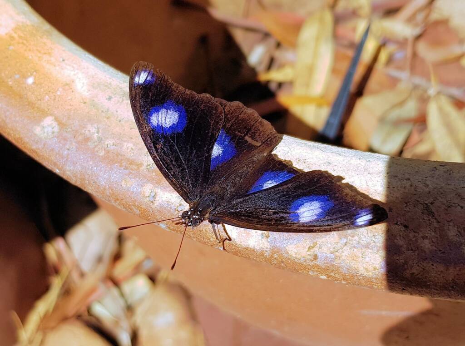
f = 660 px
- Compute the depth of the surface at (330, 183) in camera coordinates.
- 5.4 in.
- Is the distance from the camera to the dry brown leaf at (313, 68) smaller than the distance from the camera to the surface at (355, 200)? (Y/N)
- N.
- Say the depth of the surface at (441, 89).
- 9.3 in.
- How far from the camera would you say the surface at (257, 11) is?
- 10.4 in.
